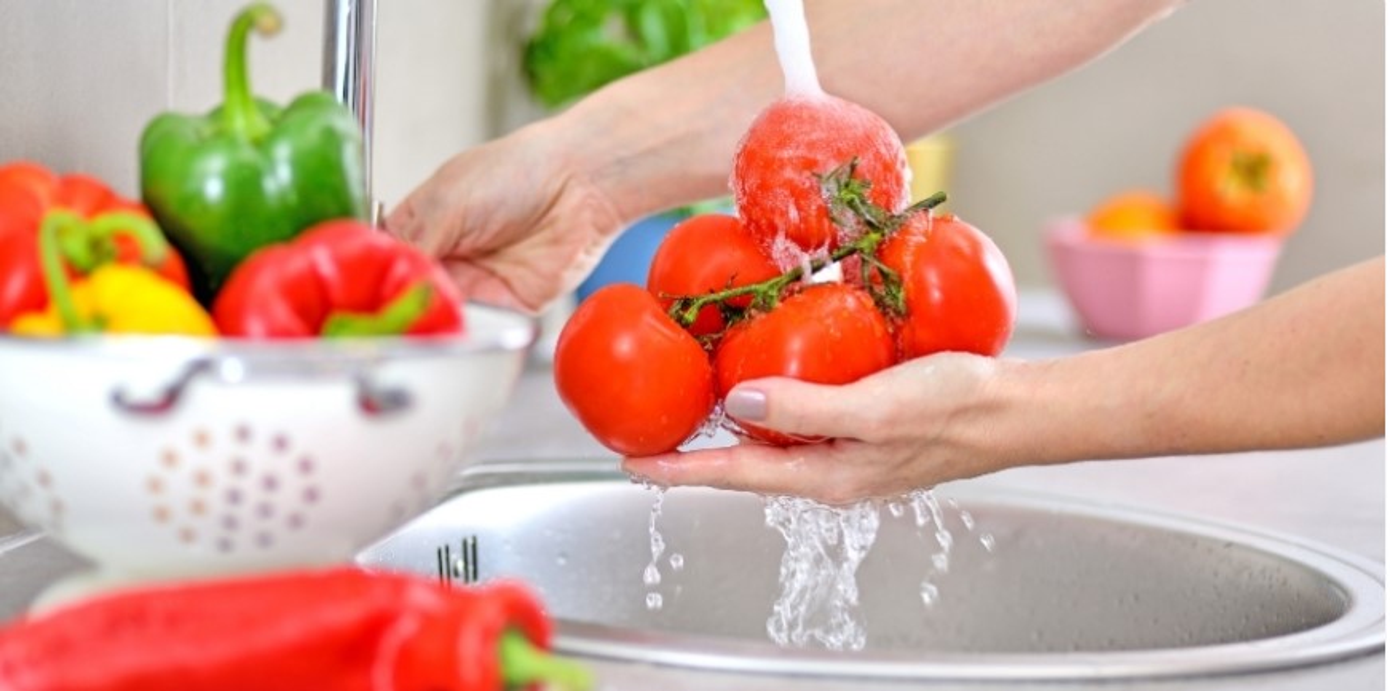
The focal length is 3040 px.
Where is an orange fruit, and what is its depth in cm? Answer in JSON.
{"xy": [1243, 174], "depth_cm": 198.6}
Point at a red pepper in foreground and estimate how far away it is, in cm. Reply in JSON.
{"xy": [337, 288], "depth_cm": 92.3}
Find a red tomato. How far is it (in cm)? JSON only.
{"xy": [806, 343], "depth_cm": 114.2}
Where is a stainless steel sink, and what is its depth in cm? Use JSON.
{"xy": [974, 613], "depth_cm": 140.0}
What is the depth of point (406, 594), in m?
0.876
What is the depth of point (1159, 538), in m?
1.372
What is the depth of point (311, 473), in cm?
90.6
